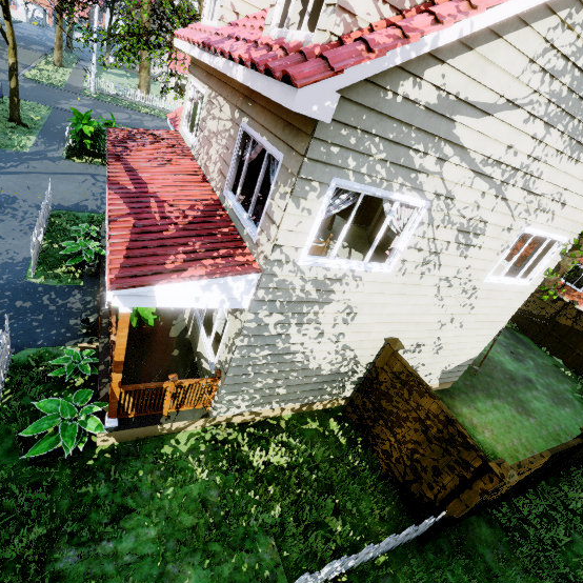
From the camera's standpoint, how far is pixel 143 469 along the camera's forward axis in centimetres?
590

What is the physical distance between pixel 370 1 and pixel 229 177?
3.52 metres

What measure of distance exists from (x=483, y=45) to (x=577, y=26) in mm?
1599

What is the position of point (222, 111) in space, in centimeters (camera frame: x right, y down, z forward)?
(-145, -379, 692)

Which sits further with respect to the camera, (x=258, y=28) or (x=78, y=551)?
(x=258, y=28)

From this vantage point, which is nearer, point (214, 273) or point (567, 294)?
point (214, 273)

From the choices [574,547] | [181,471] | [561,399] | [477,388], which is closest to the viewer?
[181,471]

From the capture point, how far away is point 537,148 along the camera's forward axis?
5750 millimetres

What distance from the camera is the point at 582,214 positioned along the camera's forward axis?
25.3ft

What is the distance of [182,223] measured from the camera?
5.77m

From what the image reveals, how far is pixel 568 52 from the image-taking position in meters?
4.76

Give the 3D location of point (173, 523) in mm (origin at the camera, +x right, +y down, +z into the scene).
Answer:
(-1899, 3703, 5428)

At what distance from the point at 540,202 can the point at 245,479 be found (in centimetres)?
783

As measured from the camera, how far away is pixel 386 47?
3.45m

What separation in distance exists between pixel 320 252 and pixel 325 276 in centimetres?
138

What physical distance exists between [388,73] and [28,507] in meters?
7.74

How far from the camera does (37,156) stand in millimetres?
14757

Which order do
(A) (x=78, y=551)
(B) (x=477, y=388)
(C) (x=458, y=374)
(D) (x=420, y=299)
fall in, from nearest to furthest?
1. (A) (x=78, y=551)
2. (D) (x=420, y=299)
3. (C) (x=458, y=374)
4. (B) (x=477, y=388)

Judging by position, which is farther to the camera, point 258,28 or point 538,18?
point 258,28

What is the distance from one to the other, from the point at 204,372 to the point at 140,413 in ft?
4.87

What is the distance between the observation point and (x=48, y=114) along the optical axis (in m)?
20.3

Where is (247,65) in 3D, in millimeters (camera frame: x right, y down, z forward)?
(-595, -3059, 4465)

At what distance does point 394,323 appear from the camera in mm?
7361
